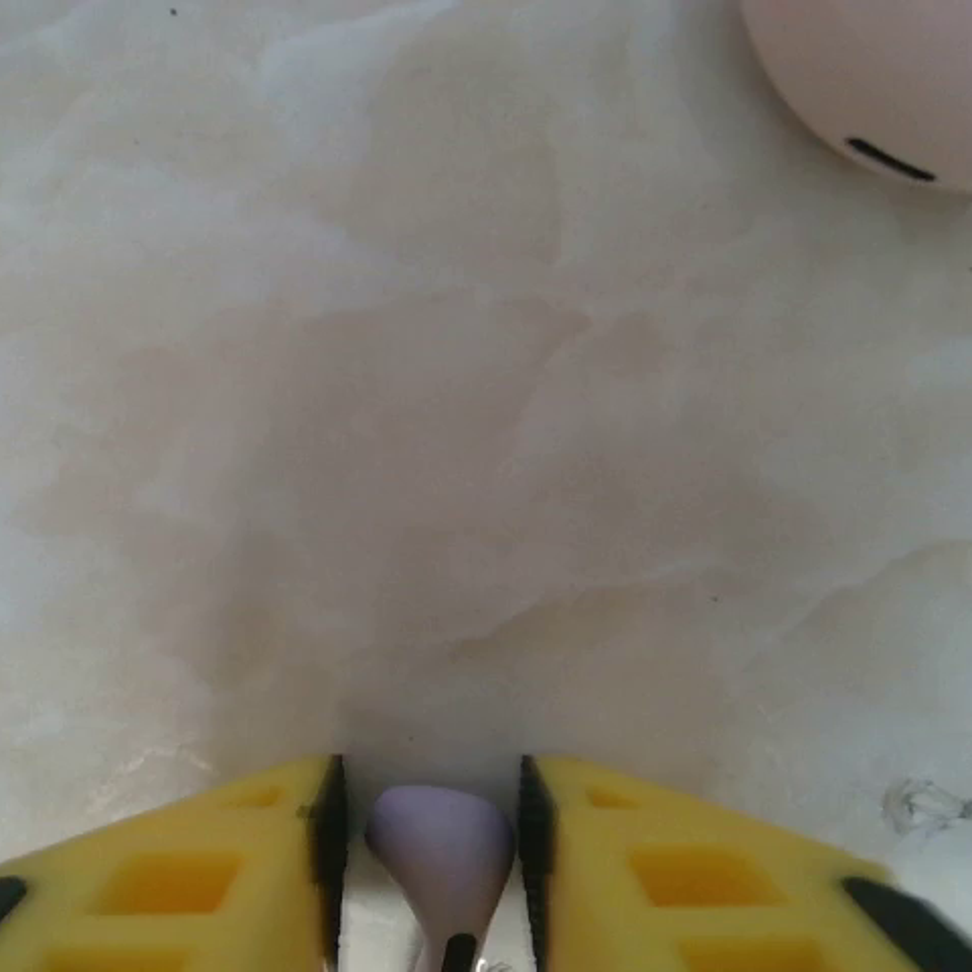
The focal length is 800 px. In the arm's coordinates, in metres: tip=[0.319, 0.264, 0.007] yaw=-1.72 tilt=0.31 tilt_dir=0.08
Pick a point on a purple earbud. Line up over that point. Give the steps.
Purple earbud: pixel (436, 831)
Spot straight below the gripper: (437, 795)
Gap right in the image ≈ 0.000 m
Gap up in the image ≈ -0.002 m
Image right, in the arm's axes = (cos(yaw), sin(yaw)) = (cos(-1.72), sin(-1.72)) = (-0.149, -0.989)
Image up, in the arm's axes = (-sin(yaw), cos(yaw)) = (0.989, -0.149)
Move = gap right × image right + gap up × image up = 0.000 × (-0.149, -0.989) + (-0.002) × (0.989, -0.149) = (-0.002, 0.000) m
Goal = tip + move = (0.319, 0.264) + (-0.002, 0.000) = (0.317, 0.264) m
Length of the move = √((-0.002)² + 0.000²) = 0.002 m
Lined up before moving (within 0.02 m)? 0.002 < 0.02, so yes
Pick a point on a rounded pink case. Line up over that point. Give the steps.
Rounded pink case: pixel (938, 92)
Spot straight below the gripper: (437, 795)
Gap right in the image ≈ 0.042 m
Gap up in the image ≈ 0.072 m
Image right, in the arm's axes = (cos(yaw), sin(yaw)) = (cos(-1.72), sin(-1.72)) = (-0.149, -0.989)
Image up, in the arm's axes = (-sin(yaw), cos(yaw)) = (0.989, -0.149)
Move = gap right × image right + gap up × image up = 0.042 × (-0.149, -0.989) + 0.072 × (0.989, -0.149) = (0.065, -0.052) m
Goal = tip + move = (0.319, 0.264) + (0.065, -0.052) = (0.384, 0.212) m
Length of the move = √(0.065² + (-0.052)²) = 0.083 m
Lined up before moving (within 0.02 m)? 0.083 ≥ 0.02, so no
